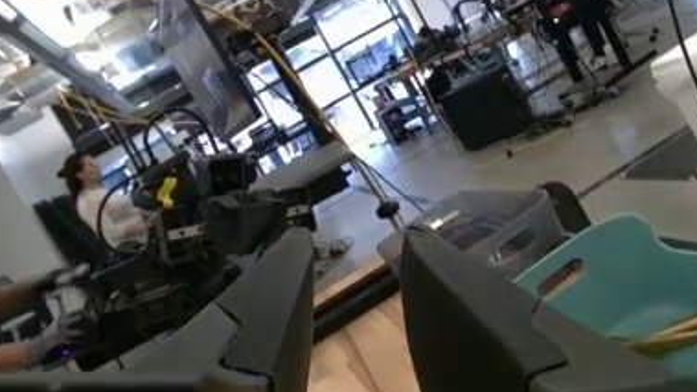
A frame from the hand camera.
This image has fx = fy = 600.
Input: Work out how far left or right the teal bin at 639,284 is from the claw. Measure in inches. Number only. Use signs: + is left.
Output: -9.9
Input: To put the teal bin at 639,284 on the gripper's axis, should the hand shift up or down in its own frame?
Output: down
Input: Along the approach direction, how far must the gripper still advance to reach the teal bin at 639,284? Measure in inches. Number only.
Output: 11.9
